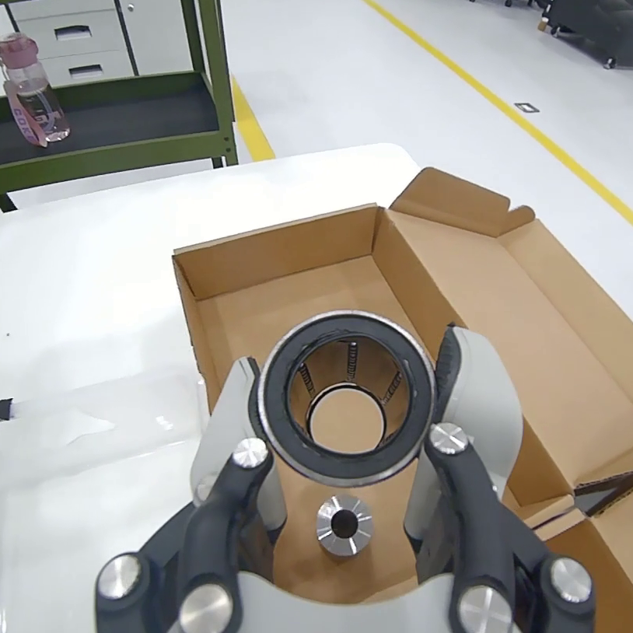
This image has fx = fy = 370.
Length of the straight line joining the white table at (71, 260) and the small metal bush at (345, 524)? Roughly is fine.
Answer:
Around 419 mm, point to point.
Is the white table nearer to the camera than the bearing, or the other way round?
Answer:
Should be the bearing.
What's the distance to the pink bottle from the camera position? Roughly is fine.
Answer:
The pink bottle sits about 759 mm away.
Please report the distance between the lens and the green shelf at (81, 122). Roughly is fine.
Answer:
It's 876 mm away.
